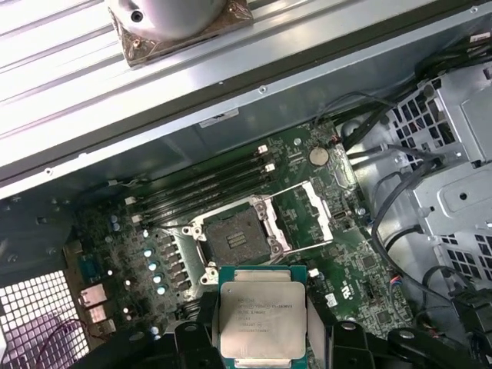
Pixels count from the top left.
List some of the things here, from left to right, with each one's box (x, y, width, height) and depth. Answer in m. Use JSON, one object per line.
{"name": "green motherboard", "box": [78, 122, 327, 215], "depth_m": 0.327}
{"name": "silver round metal device", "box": [309, 147, 20, 19], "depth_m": 0.323}
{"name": "black cable", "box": [313, 91, 84, 44], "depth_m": 0.314}
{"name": "black cable", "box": [330, 102, 51, 25], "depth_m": 0.345}
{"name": "black cable", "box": [347, 144, 91, 16], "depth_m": 0.307}
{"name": "black cable", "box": [386, 225, 37, 28], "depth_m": 0.326}
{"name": "black cable", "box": [421, 265, 54, 45], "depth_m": 0.304}
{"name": "black cable", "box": [436, 334, 33, 19], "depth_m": 0.296}
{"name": "black cable", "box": [444, 38, 48, 15], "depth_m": 0.246}
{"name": "black cable", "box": [470, 334, 11, 28], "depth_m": 0.257}

